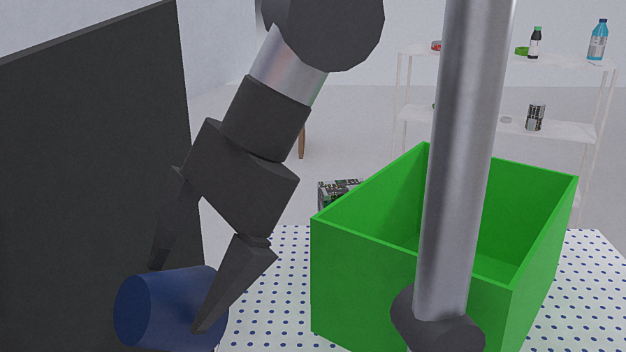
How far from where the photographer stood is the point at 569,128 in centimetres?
228.2

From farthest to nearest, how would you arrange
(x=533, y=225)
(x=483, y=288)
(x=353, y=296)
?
(x=533, y=225)
(x=353, y=296)
(x=483, y=288)

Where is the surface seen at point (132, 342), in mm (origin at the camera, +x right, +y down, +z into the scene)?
(-156, 144, 435)

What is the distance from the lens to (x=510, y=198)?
3.211 ft

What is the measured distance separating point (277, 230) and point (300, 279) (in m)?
0.195

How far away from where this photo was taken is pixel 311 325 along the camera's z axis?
847 millimetres

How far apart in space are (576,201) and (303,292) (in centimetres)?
182.0

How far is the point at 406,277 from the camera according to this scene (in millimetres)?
691

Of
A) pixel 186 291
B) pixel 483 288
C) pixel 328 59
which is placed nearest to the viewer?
pixel 328 59

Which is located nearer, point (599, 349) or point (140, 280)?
point (140, 280)

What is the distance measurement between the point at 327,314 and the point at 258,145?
0.481 m

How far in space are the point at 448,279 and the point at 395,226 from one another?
0.493 m

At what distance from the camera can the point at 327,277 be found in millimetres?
785

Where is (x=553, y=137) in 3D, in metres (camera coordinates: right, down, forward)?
(1.042, -0.165, 2.186)

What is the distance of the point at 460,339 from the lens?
21.95 inches

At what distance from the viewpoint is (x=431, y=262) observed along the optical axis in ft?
1.758

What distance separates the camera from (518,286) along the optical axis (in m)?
0.627

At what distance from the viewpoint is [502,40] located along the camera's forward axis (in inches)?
17.14

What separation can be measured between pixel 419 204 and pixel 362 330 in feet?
1.323

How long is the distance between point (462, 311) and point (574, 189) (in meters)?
0.454

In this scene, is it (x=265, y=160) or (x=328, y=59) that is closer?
(x=328, y=59)

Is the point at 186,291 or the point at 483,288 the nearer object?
the point at 186,291

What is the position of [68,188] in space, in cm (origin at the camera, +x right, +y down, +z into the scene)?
(-28.0, 1.4, 57.8)
